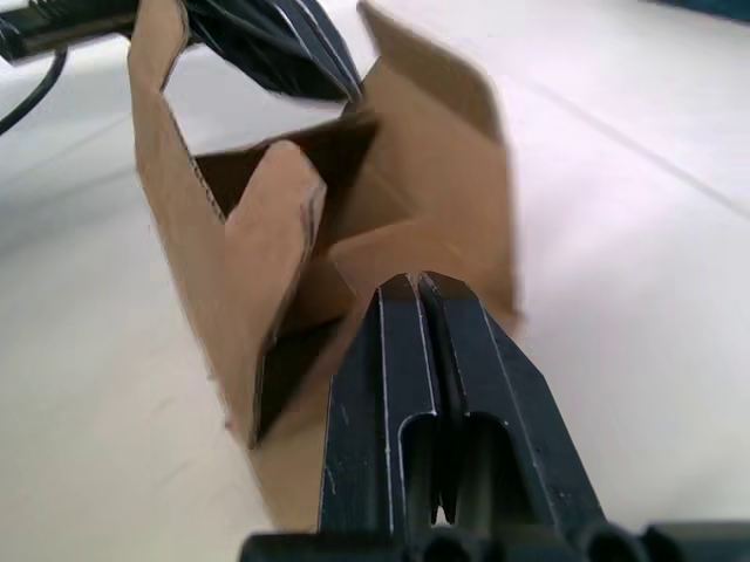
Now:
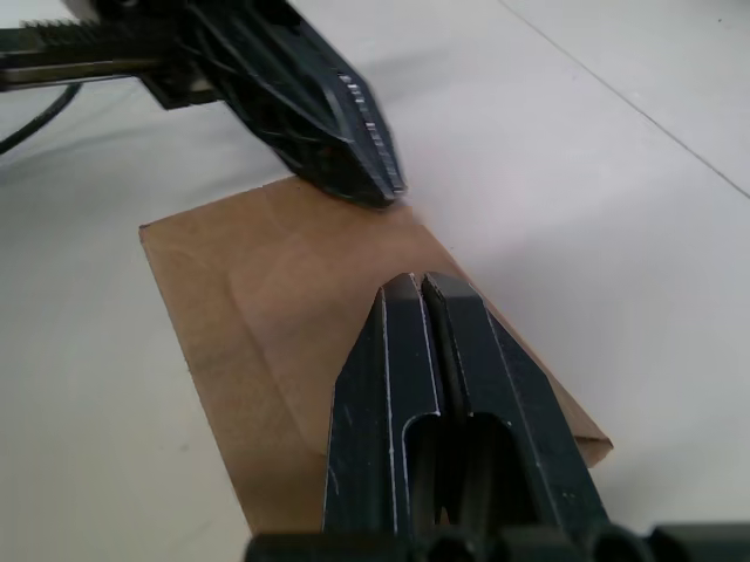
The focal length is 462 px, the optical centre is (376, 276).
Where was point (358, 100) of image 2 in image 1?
moved
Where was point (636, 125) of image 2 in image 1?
[569, 131]
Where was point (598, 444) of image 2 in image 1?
on the gripper
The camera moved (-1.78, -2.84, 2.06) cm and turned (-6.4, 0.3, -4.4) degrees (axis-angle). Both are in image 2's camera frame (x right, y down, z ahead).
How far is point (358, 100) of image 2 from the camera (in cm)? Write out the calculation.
In image 1: it moved, so can't triangulate
Estimated depth ≈ 11.9 cm
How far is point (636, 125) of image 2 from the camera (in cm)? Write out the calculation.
In image 1: (569, 131)
Lens distortion: small
Without the rotation = (569, 131) rotated by (6.4, -0.3, 4.4) degrees = (587, 89)
Disparity in x = 587 - 636 = -49 px
Pixels from centre = 587 - 376 = 211 px
Depth = (focal length × move right - pixels from centre × move ahead) / disparity = (462 × (-1.78) - 211 × 2.06) / (-49) = (-822.36 - 434.66) / (-49) = -1257.02 / (-49) = 25.7 cm
